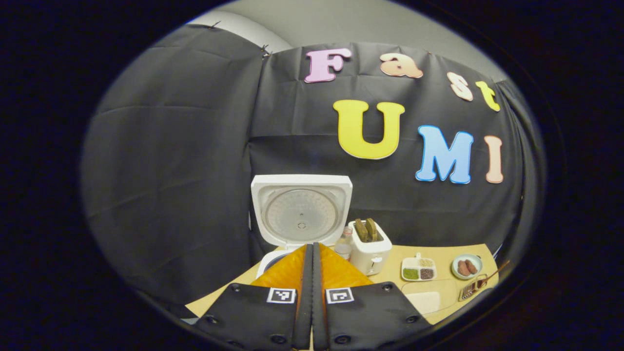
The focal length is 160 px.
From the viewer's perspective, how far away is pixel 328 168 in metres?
0.839

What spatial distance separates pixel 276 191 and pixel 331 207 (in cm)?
15.8

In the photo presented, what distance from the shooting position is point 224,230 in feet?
2.511

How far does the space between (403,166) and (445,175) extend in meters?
0.271

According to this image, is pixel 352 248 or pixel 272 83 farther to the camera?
pixel 272 83

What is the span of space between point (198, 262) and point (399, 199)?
1165 millimetres

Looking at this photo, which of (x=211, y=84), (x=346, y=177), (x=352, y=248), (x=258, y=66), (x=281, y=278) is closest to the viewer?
(x=281, y=278)

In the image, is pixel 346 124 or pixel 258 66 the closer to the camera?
pixel 346 124

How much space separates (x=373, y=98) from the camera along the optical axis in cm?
70.0

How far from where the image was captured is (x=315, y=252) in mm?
117

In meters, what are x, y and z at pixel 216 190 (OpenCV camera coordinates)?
(-0.527, 0.080, 0.734)

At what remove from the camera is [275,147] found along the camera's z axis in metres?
0.922

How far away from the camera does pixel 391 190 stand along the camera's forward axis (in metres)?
0.741

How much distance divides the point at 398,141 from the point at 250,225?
1095mm

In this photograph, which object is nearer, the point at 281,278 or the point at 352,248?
the point at 281,278

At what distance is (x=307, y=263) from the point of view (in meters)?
0.100

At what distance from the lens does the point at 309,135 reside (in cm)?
84.9

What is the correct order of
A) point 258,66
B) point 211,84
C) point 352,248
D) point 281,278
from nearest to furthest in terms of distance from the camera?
point 281,278 → point 352,248 → point 211,84 → point 258,66

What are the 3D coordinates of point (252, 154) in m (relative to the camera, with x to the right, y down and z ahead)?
(-0.396, -0.179, 0.970)

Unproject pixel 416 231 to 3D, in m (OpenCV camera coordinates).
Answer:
(0.600, 0.352, 0.699)

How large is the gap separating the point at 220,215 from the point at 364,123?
980 mm

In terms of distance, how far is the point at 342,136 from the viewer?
78.3cm

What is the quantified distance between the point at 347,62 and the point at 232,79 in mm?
749
